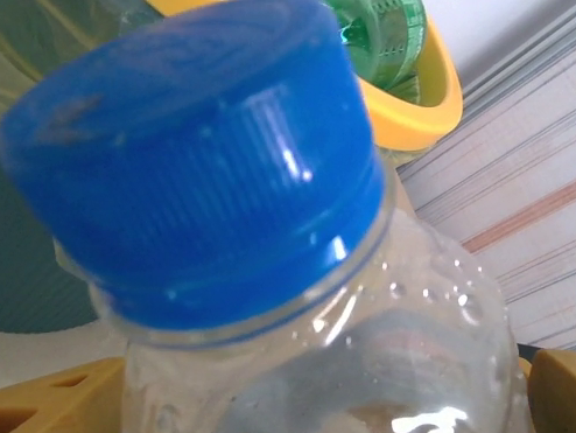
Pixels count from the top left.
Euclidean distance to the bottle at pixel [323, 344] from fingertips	3.3 cm
